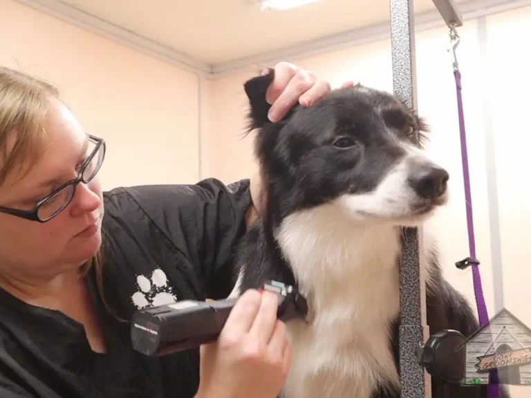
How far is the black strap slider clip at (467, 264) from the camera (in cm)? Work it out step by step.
Edge pixels: (455, 266), (477, 259)
True span ≈ 3.7 cm
Span in the image = sqrt((477 - 455)^2 + (266 - 259)^2) = 23 px
Focal length ≈ 520 px
Distance from the camera = focal length * true span / span in the image = 520 * 3.7 / 23 = 83.7 cm
